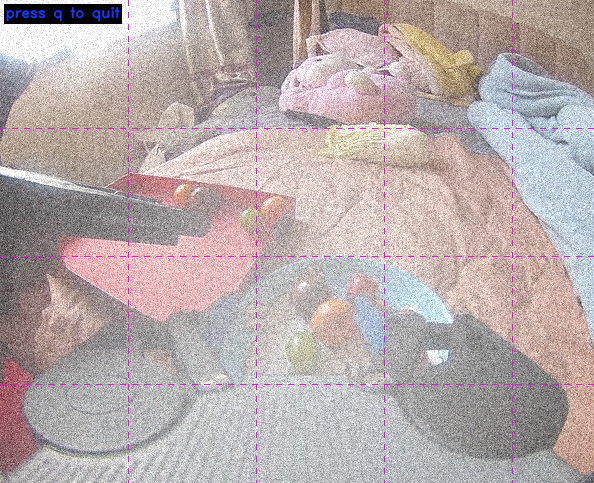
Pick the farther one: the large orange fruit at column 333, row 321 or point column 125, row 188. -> That would be point column 125, row 188.
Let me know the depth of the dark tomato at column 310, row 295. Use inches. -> The camera is 9.8 inches from the dark tomato at column 310, row 295.
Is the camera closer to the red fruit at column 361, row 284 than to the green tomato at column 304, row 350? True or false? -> False
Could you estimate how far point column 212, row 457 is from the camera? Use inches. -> Close to 1.3 inches.
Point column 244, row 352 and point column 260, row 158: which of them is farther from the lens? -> That's point column 260, row 158.
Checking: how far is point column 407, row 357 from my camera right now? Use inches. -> 2.6 inches.
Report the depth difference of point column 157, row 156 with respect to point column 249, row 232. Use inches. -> Point column 157, row 156 is 24.2 inches farther back.
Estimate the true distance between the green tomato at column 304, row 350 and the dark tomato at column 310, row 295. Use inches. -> Close to 2.2 inches.
